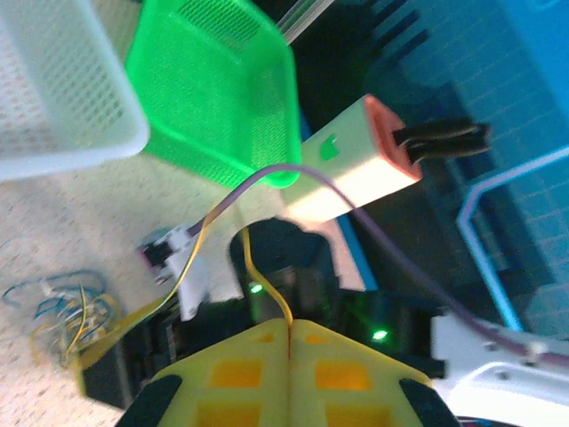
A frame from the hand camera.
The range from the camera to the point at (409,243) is 688 millimeters.
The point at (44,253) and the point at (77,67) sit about 196 millimeters from each other.
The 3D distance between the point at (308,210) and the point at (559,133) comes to 404 millimeters.
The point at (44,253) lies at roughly 333 millimeters from the camera.
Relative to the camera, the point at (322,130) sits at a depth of 592 millimeters.
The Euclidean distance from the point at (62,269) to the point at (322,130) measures 428 millimeters.
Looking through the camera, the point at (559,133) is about 517 millimeters away.
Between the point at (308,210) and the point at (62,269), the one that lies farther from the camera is the point at (308,210).
